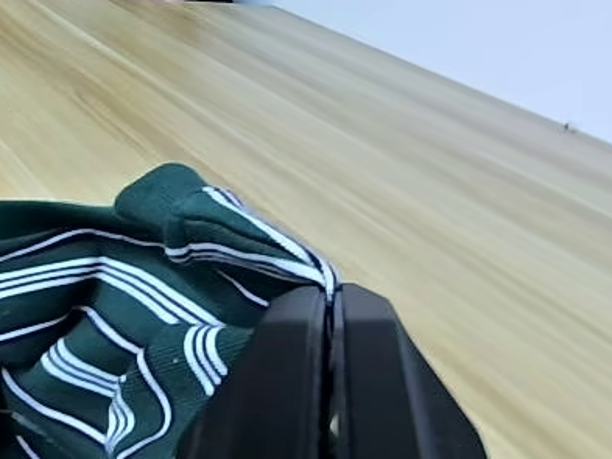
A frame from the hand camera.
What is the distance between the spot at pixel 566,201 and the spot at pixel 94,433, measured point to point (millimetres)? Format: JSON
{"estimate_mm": 468}
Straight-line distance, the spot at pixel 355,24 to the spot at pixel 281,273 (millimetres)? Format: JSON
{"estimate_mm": 873}
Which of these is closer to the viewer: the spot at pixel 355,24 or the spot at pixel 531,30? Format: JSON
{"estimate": "spot at pixel 531,30"}
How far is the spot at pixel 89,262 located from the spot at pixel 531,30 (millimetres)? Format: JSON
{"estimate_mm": 693}
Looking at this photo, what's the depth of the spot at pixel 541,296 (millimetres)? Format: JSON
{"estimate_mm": 335}
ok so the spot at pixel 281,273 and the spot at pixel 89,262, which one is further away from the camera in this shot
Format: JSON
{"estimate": "spot at pixel 89,262"}
